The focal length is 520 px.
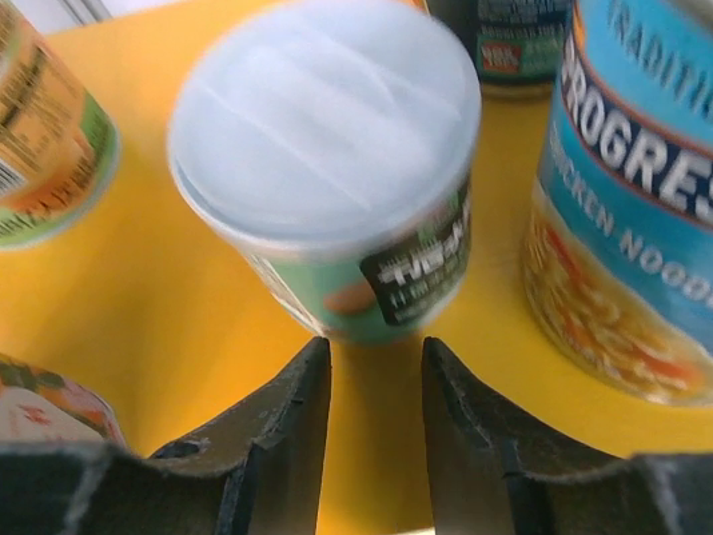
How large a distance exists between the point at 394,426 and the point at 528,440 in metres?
0.075

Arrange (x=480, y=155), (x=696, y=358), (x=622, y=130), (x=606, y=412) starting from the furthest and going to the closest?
1. (x=480, y=155)
2. (x=606, y=412)
3. (x=696, y=358)
4. (x=622, y=130)

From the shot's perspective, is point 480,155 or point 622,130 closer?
point 622,130

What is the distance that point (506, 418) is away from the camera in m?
0.086

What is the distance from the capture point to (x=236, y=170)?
0.104m

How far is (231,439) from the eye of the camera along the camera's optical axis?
0.079 metres

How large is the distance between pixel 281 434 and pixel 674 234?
0.068m

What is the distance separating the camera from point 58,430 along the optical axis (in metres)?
0.131

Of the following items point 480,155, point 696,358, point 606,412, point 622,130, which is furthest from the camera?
point 480,155

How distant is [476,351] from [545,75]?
0.099 meters

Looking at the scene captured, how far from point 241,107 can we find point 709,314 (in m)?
0.098

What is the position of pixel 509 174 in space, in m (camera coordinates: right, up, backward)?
(0.052, 0.032, -0.177)

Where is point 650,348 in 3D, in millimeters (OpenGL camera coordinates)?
(64, -18, -109)

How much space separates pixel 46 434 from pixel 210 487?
0.106 meters

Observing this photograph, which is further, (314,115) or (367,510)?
(367,510)

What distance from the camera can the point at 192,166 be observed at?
107mm

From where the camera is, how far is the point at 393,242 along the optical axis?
0.099 meters

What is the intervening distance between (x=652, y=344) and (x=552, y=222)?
0.111ft

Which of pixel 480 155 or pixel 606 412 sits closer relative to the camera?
pixel 606 412

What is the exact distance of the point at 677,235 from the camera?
7.7 centimetres

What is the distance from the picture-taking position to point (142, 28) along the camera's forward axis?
0.805ft

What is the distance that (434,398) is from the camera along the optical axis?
10.8 centimetres

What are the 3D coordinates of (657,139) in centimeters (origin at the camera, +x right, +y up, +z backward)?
(4.0, 1.7, -6.8)
